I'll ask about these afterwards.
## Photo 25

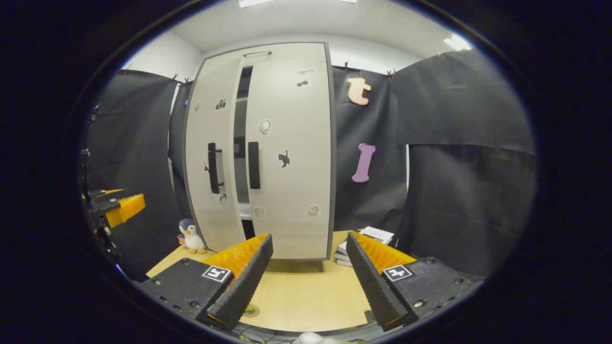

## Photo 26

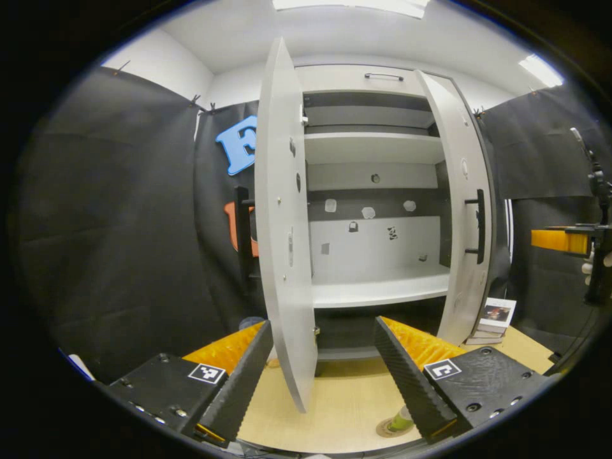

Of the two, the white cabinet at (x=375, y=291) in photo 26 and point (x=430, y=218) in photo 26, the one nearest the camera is the white cabinet at (x=375, y=291) in photo 26.
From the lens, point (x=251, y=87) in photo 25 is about 36.4 cm away.
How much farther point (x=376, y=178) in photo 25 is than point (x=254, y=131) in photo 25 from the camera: 61.8 cm.
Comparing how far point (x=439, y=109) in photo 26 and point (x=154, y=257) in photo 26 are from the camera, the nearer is point (x=439, y=109) in photo 26.
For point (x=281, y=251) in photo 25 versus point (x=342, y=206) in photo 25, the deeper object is point (x=342, y=206) in photo 25.
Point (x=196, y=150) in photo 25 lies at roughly 38.0 cm from the camera.
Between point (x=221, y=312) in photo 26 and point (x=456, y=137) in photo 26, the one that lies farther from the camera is point (x=221, y=312) in photo 26.
